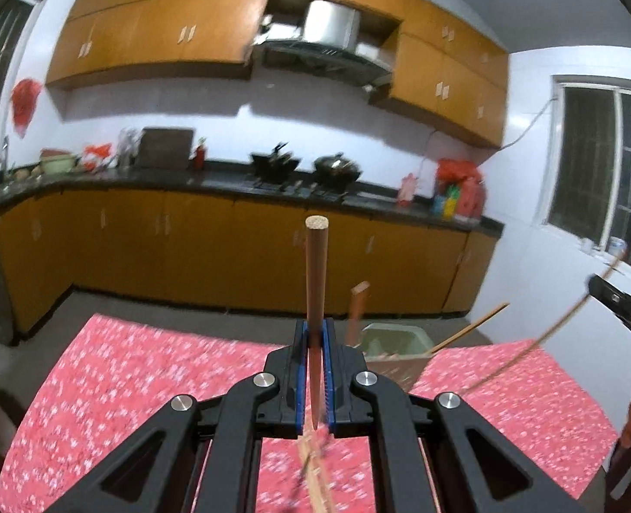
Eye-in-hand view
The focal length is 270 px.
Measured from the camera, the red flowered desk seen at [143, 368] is 0.3 meters away.
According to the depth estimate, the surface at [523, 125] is 1.4 meters from the camera.
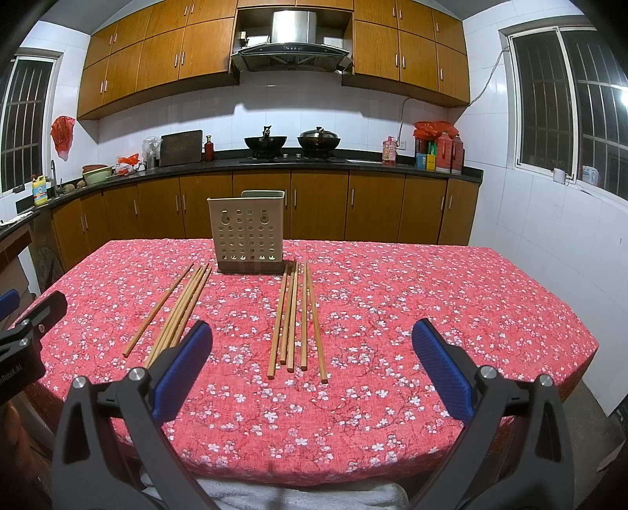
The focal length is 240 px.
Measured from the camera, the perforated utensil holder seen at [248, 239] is 0.4 meters away.
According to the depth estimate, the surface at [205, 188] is 1.4 meters from the camera.
